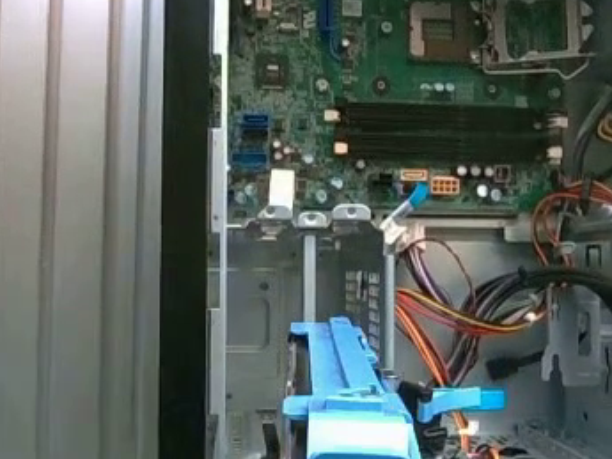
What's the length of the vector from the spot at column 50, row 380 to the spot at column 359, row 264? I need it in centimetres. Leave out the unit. 21.7
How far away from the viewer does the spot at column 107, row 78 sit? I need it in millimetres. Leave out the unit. 464
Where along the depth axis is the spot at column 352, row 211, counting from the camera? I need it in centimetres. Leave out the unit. 31.7
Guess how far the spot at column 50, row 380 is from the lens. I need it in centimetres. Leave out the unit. 45.0
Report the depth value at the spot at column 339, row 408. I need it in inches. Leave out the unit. 5.1
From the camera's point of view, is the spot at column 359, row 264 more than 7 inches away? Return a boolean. True
